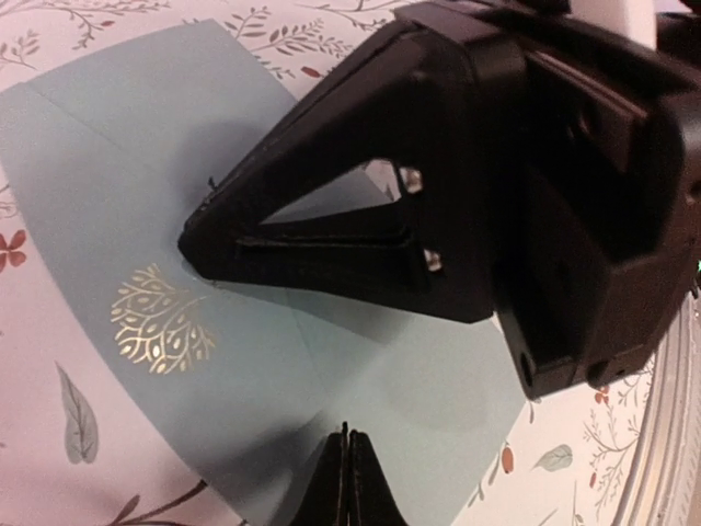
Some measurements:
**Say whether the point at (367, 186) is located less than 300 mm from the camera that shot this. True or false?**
True

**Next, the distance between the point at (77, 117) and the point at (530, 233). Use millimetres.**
142 mm

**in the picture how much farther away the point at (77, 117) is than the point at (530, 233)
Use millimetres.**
37 mm

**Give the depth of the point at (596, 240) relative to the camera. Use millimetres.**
42 mm

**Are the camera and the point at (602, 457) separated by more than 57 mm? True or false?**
True

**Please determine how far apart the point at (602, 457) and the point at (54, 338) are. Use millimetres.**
236 mm

